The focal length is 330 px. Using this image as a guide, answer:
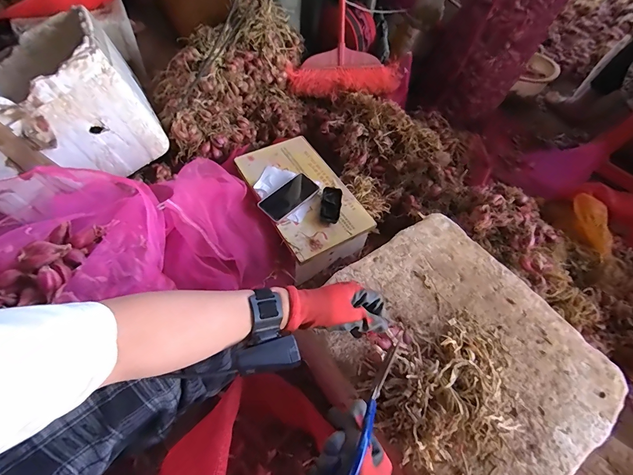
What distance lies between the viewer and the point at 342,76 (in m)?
1.188

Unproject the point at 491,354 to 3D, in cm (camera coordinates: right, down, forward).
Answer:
(25.4, 17.0, 48.9)

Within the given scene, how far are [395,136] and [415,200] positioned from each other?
0.231 m

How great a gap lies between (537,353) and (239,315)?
510 mm

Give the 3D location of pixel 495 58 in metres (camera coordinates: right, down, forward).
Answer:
(0.652, -0.651, 1.232)

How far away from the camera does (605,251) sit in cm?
92.9

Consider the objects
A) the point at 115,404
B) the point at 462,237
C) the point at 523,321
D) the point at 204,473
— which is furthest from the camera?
the point at 462,237

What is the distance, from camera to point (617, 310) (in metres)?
0.896

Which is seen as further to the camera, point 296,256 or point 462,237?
point 296,256

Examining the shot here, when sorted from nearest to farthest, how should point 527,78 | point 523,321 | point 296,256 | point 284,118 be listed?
point 523,321 → point 296,256 → point 284,118 → point 527,78

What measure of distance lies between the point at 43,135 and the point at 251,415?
76.5cm

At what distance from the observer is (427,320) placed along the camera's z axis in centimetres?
57.9

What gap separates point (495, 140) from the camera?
1435 mm

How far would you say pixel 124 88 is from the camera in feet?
2.502

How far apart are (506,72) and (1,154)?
5.106 ft

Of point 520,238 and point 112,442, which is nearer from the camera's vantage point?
point 112,442

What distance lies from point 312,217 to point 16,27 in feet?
3.778

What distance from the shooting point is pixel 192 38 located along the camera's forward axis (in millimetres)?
1000

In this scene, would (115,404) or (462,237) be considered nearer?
(115,404)

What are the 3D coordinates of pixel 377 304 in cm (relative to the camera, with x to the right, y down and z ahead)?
(8.1, 9.0, 45.0)

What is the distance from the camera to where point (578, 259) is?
3.167ft

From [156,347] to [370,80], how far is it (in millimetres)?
1155

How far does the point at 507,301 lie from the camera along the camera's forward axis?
2.003ft
